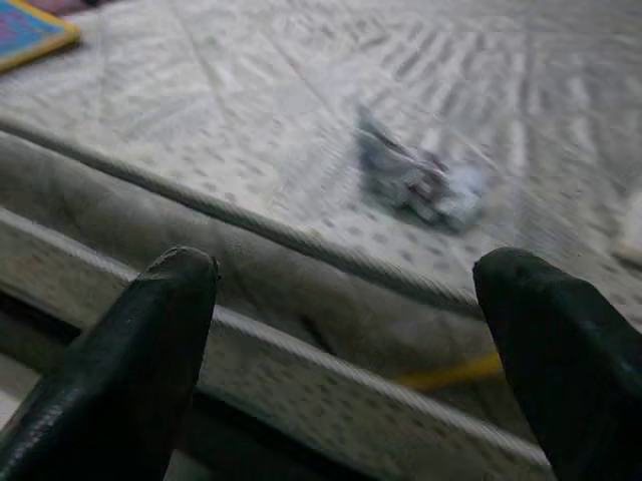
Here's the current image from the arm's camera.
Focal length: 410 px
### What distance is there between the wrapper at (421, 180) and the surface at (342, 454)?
23.7 centimeters

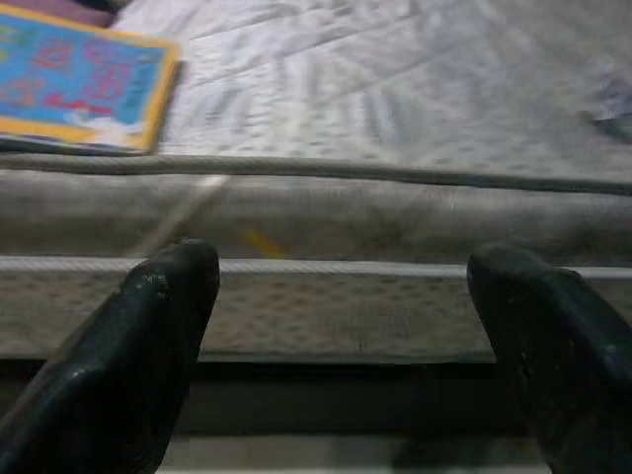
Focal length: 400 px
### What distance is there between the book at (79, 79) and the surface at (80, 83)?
0.6 centimeters

